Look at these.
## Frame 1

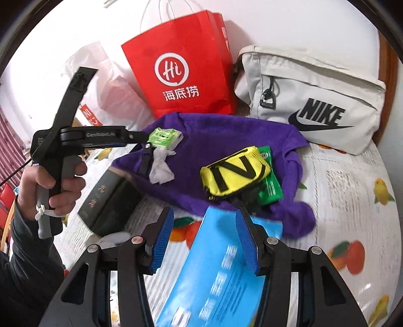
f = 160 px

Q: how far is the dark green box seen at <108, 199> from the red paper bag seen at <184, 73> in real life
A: 29.3 centimeters.
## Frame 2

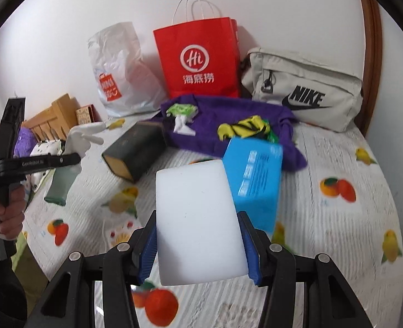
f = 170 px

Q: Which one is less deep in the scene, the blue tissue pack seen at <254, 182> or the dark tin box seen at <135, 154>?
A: The blue tissue pack.
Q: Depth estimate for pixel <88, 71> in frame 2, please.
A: 63.5 centimeters.
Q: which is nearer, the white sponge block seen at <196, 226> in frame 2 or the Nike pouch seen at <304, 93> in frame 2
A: The white sponge block.
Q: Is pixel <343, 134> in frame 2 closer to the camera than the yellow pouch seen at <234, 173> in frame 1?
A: Nope.
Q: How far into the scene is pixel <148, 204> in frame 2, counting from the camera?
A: 27.1 centimeters.
